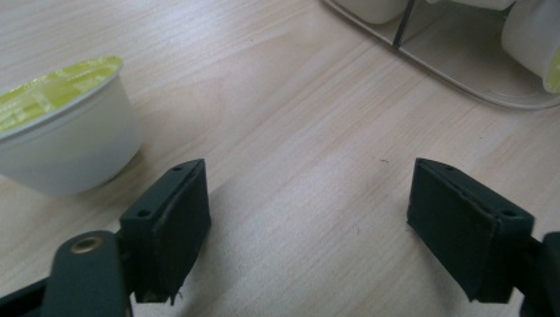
Input: Calculate the distance from the yellow-green lid near column 54, row 93 to the surface at column 217, row 61.
Output: 73 mm.
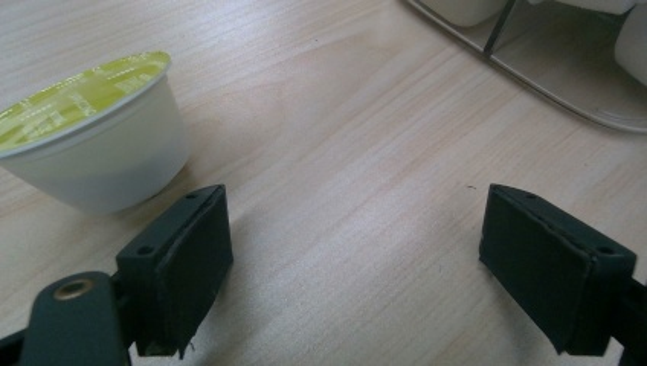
Input: Calculate the distance from the green-topped capsule near column 92, row 141 to the surface at column 383, row 163.
Output: 87 mm.
